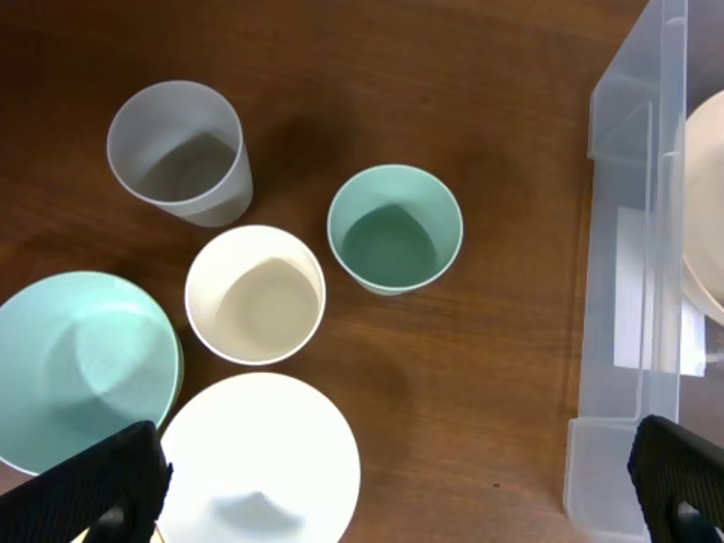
What distance is point (x=518, y=97) from the camera at? [cm] A rough figure will do. Say it as you would aloud. forty centimetres
Judging from the image, how far is point (x=36, y=113) from point (x=398, y=309)? [cm] A rough figure will do. Say it as you would aloud. thirty-one centimetres
What distance separates point (x=3, y=202) from point (x=706, y=196)? [cm] A rough figure will do. Say it as you would aloud. fifty-two centimetres
So how far is point (x=136, y=217) from point (x=257, y=88)? [cm] A rough figure will do. Say it as you would aloud. fourteen centimetres
Where along the depth axis is point (x=36, y=113), counting from the camera? [cm] A rough figure will do. Say it as you would aloud. thirty-nine centimetres
What's the camera depth reading for point (x=257, y=88)? [cm] A rough figure will do. Say it as you would aloud. forty centimetres
Range to point (x=136, y=217)? [cm] A rough figure will do. Say it as you would aloud. thirty-seven centimetres
